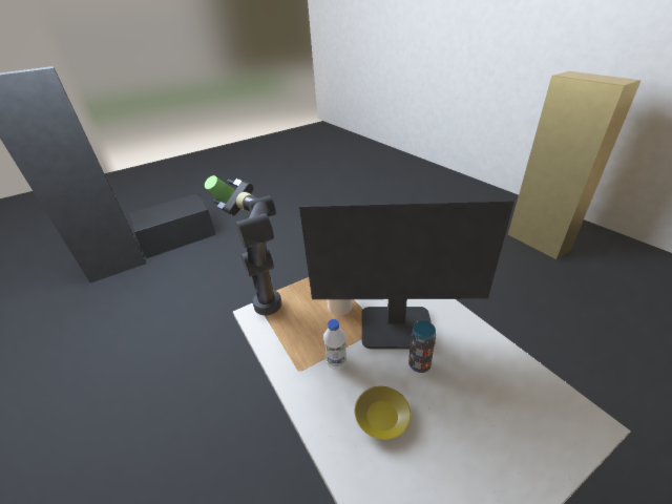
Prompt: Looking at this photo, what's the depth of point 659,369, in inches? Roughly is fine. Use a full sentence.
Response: Measured from the camera, point 659,369 is 75 inches away.

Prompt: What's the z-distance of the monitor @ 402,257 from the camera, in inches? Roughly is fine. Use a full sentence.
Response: The camera is separated from the monitor @ 402,257 by 38 inches.

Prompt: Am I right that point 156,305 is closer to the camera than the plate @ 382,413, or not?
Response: no

